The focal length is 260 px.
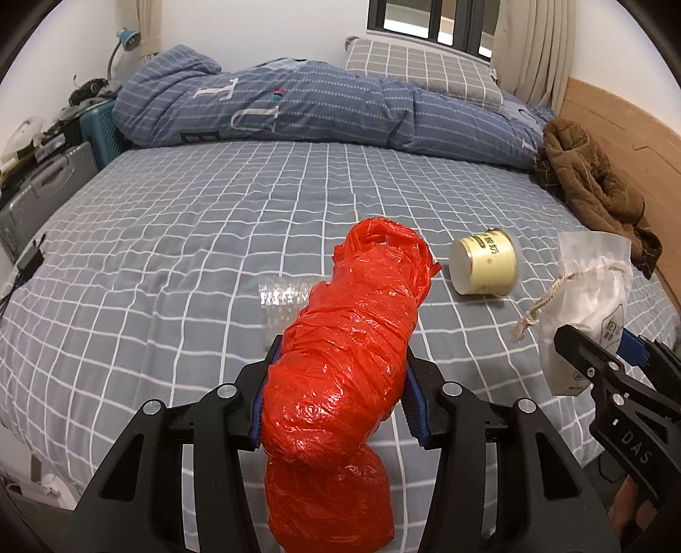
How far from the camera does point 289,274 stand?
299mm

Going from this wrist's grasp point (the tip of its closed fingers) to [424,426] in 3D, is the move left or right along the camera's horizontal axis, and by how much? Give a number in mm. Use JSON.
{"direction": "right", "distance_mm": 25}

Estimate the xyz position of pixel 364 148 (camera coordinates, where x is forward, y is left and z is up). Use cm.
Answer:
(69.8, -8.0, 38.4)

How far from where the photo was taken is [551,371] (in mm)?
116

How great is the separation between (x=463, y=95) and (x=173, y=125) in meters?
1.000

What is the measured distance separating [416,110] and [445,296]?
2.071 ft

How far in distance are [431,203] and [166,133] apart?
86.5cm

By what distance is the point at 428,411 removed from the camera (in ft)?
0.226

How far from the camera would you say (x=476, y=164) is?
74.6 centimetres

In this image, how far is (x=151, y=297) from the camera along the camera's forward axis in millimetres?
249

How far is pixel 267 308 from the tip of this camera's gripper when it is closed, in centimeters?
10.4

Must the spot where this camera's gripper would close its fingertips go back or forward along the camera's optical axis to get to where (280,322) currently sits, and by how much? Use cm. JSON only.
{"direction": "forward", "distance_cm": 9.1}

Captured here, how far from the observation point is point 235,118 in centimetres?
63.6

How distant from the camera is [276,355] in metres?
0.094

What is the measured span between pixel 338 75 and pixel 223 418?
32.89 inches

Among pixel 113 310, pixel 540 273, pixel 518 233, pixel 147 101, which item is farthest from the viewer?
pixel 147 101

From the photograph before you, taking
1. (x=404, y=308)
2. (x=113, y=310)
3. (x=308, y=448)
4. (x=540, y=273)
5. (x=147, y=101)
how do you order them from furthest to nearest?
1. (x=147, y=101)
2. (x=540, y=273)
3. (x=113, y=310)
4. (x=404, y=308)
5. (x=308, y=448)

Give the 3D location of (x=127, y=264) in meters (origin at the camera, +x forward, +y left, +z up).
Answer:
(0.280, 0.295, 0.021)

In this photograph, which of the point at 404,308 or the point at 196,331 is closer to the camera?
the point at 404,308

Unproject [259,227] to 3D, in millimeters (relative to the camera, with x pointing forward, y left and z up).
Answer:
(358, 111, 75)

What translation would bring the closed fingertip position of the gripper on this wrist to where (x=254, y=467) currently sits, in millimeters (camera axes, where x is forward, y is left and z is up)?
(19, 61, -104)

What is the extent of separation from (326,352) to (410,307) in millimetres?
42

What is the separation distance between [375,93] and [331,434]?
79.4cm

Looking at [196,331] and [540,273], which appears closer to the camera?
[196,331]

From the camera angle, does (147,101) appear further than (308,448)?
Yes

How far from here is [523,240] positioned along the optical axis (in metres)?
0.406

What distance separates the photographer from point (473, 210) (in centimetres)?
47.6
